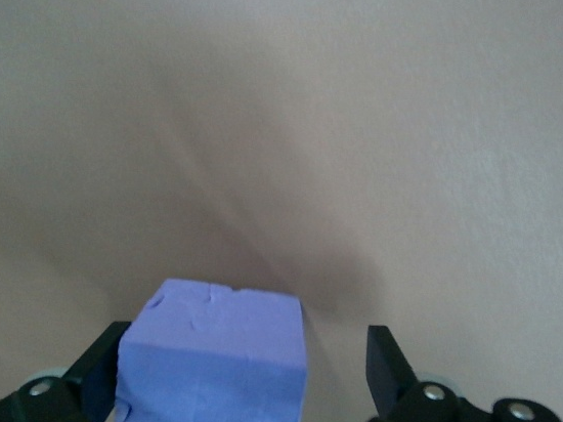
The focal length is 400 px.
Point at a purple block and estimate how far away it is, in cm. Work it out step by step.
Position in the image: (213, 364)
Endpoints: (119, 357), (305, 357)
Span in the image = 305 − 119 = 186 px
True span ≈ 5.8 cm
Distance from the camera = focal length × true span / span in the image = 400 × 5.8 / 186 = 12.5 cm
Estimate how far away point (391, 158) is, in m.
0.162
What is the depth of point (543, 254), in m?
0.158
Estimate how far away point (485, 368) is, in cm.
16.9
